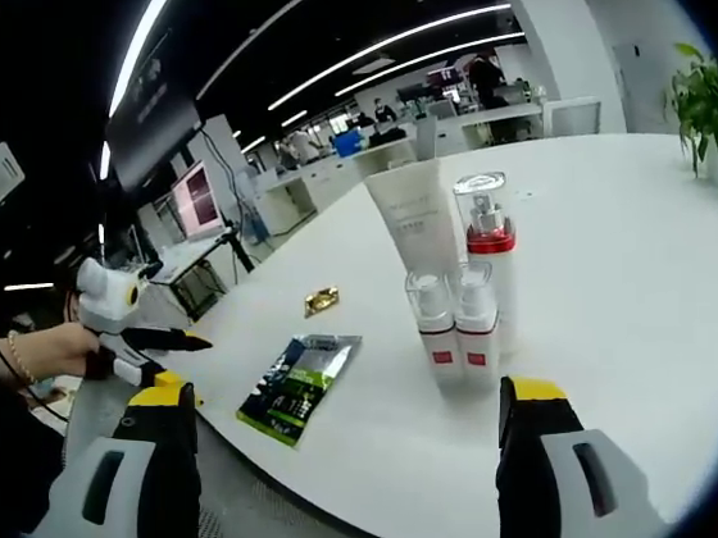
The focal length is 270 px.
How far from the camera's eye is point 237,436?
25.8cm

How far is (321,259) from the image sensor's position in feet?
2.039

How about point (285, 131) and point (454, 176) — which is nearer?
point (454, 176)

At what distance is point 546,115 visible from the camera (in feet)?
2.512

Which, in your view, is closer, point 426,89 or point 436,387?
point 436,387

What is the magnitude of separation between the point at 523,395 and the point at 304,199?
4.178 metres

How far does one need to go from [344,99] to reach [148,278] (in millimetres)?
5621

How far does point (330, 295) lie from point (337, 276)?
0.065m

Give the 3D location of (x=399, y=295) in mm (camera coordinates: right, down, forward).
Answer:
(58, 38, 388)

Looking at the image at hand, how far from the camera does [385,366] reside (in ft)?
0.938

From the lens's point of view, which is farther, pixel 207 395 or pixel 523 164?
pixel 523 164

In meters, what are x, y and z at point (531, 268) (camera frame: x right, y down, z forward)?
(0.231, 0.000, 0.311)

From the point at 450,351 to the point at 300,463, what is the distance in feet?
0.579

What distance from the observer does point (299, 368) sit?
33.2cm

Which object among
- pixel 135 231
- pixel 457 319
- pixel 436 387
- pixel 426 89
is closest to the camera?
pixel 457 319

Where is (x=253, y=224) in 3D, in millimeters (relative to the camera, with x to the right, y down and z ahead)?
(-1688, -708, 4082)

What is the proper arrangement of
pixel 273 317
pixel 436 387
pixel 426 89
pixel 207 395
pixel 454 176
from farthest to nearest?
pixel 426 89 → pixel 454 176 → pixel 273 317 → pixel 207 395 → pixel 436 387

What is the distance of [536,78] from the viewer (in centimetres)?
364.3

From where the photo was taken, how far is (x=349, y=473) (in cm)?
18.7

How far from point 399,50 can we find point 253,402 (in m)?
6.151

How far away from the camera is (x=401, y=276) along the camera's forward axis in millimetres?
428

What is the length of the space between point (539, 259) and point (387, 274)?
24.3cm

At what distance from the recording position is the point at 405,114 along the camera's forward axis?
483.7 cm
